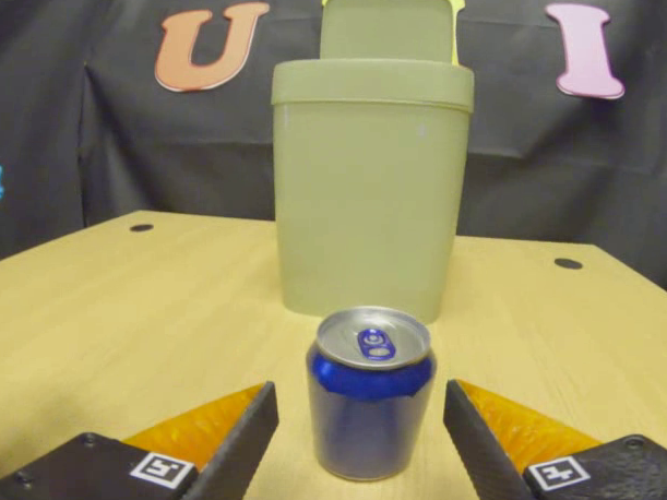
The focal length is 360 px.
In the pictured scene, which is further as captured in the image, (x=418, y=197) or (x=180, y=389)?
(x=418, y=197)

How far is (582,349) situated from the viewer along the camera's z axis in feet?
0.912

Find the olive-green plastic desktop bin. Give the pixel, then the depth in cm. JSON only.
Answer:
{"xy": [371, 193], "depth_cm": 31.9}

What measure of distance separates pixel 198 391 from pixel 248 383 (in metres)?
0.043

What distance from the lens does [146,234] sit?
672 millimetres

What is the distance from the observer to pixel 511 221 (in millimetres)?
709

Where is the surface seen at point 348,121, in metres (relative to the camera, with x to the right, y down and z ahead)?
(0.012, -0.130, 0.293)

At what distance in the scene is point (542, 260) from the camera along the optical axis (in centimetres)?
55.0

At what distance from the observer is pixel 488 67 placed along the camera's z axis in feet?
2.017

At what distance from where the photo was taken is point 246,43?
2.317 feet

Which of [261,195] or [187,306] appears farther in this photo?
[261,195]

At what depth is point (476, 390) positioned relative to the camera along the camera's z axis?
0.425 feet

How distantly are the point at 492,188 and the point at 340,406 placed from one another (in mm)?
690

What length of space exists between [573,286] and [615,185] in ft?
1.318

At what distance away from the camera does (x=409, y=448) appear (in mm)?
165

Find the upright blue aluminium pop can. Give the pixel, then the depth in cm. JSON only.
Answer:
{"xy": [371, 391], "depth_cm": 13.9}

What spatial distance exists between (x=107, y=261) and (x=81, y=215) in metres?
0.535

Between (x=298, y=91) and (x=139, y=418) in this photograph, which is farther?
(x=298, y=91)

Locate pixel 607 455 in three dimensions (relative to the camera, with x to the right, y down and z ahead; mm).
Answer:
(74, 68, 57)
